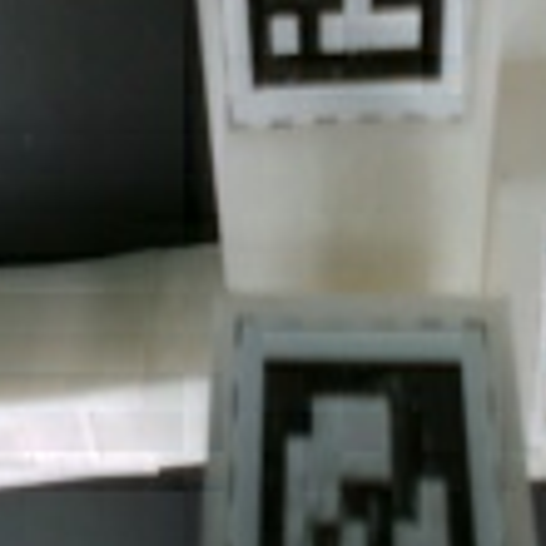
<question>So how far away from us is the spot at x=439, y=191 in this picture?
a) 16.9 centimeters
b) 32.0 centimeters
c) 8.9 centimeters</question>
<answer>c</answer>
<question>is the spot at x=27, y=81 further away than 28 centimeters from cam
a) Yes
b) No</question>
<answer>b</answer>
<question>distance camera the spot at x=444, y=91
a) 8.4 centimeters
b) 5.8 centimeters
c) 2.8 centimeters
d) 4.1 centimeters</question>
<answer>a</answer>
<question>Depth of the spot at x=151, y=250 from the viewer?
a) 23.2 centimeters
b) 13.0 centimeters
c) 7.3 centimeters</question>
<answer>a</answer>
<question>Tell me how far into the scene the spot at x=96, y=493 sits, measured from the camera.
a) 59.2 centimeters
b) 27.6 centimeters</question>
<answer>b</answer>
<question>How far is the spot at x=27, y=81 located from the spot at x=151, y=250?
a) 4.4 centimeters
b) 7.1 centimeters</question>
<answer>a</answer>
